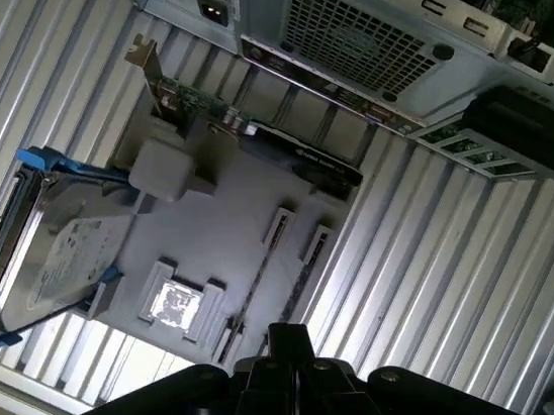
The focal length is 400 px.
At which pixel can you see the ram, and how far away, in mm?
(252, 287), 350 mm

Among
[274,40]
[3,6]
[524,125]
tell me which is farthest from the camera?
[3,6]

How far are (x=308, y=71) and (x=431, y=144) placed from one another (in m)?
0.123

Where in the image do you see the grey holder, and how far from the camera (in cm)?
(219, 219), 34.8 cm

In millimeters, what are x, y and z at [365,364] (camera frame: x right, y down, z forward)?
(80, 142, 363)

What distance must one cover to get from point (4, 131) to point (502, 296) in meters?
0.474

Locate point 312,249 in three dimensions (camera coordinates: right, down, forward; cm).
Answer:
(3.0, 3.6, 34.0)

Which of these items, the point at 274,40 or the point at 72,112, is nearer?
the point at 274,40

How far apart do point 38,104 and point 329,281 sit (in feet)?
0.999

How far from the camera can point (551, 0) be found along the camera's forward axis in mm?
357

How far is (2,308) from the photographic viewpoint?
20.2 cm

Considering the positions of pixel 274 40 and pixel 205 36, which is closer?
pixel 274 40

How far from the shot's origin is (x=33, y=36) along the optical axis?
1.137ft

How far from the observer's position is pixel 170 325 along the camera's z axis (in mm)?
342

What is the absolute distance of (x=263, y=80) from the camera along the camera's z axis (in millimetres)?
356

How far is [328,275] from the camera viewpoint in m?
0.359

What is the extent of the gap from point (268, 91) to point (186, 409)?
0.991 feet

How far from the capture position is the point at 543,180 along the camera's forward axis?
367 millimetres

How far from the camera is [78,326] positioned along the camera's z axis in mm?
351
